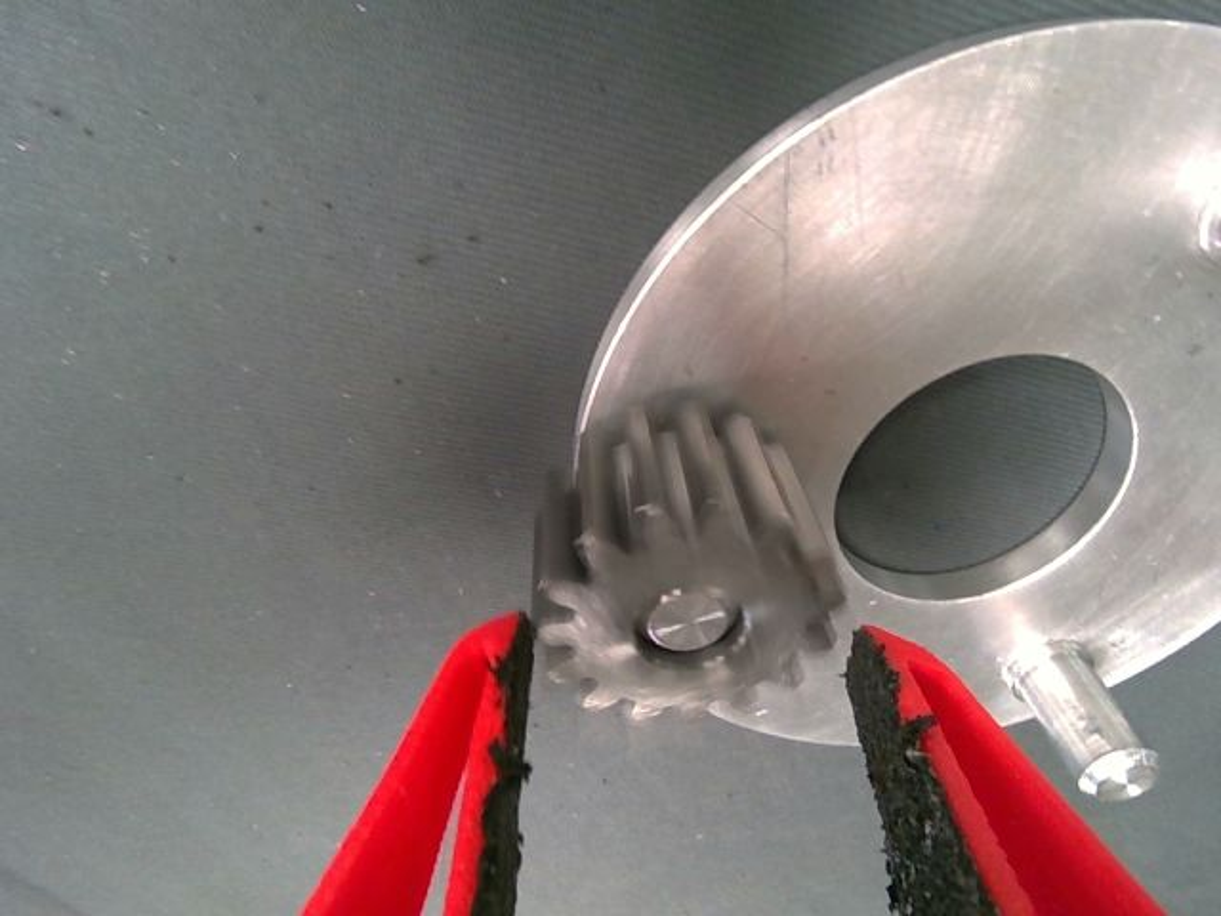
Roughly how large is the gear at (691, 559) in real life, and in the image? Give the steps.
Real size ≈ 3.5 cm
Edges: (537, 571), (825, 550)
Size in the image = √((825 - 537)² + (571 - 550)²) = 289 px
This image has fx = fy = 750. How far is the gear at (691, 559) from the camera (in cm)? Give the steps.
Distance from the camera = focal length × real size / size in the image = 750 × 3.5 / 289 = 9.1 cm
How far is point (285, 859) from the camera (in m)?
0.180
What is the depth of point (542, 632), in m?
0.094
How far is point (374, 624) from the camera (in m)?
0.139
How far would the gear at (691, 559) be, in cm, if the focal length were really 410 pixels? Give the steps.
Distance from the camera = focal length × real size / size in the image = 410 × 3.5 / 289 = 5.0 cm
